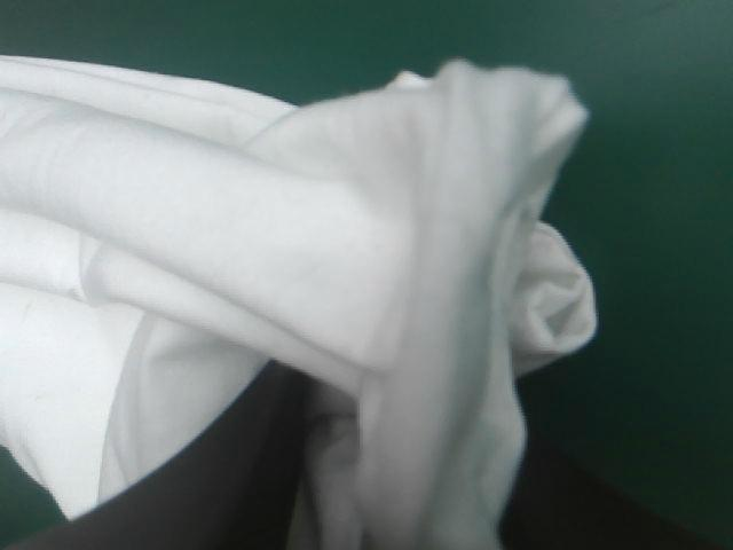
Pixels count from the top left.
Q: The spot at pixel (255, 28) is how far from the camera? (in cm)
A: 13.5 cm
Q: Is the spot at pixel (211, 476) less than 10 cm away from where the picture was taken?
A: yes
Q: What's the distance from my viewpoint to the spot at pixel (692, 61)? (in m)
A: 0.091 m
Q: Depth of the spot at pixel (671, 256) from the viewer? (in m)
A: 0.098 m
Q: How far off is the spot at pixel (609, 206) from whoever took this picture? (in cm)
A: 10.2 cm
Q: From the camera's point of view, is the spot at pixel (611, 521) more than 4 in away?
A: no
